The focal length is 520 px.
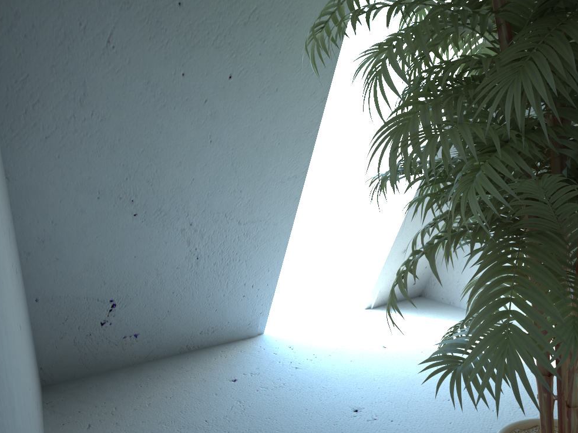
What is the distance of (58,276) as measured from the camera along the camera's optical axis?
2.00m

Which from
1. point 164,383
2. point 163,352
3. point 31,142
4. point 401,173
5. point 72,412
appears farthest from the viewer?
point 163,352

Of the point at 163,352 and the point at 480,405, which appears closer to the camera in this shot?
the point at 480,405

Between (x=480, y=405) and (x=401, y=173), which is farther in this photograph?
(x=480, y=405)

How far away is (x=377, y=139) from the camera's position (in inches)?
36.9

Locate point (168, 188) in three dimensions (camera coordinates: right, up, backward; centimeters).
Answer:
(-45, 11, -194)

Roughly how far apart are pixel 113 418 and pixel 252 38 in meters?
1.51

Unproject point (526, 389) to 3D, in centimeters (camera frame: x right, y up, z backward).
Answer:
(36, -26, -80)

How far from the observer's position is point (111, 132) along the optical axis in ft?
5.56

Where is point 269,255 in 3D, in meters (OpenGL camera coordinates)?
(-0.09, -0.18, -2.45)

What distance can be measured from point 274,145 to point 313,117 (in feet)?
0.61

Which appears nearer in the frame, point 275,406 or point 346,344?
point 275,406

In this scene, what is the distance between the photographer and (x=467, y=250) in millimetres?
2936

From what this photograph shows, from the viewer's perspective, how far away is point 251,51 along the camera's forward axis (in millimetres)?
1716

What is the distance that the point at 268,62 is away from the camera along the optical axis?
1770 millimetres

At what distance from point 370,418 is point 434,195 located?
3.37 ft

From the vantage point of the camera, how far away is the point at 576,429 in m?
1.08

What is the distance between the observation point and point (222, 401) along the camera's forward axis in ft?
6.86

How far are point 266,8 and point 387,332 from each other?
69.7 inches

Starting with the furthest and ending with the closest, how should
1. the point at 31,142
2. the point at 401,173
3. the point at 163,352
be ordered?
the point at 163,352, the point at 31,142, the point at 401,173

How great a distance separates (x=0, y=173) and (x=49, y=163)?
0.27 metres

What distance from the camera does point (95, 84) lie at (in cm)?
157

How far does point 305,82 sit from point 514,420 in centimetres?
138
